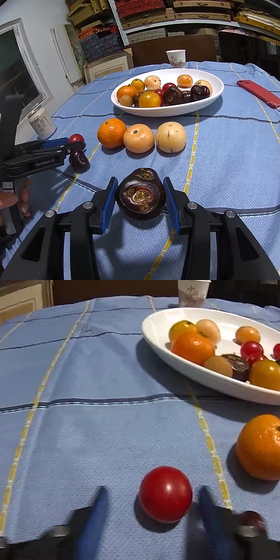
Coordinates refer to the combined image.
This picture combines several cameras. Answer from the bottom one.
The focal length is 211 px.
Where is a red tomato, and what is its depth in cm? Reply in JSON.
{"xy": [166, 494], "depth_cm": 10.5}
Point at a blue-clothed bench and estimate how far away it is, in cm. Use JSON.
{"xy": [87, 426], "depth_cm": 17.0}
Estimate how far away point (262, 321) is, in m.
0.43
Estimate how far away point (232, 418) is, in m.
0.18
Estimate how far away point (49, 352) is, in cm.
25.9
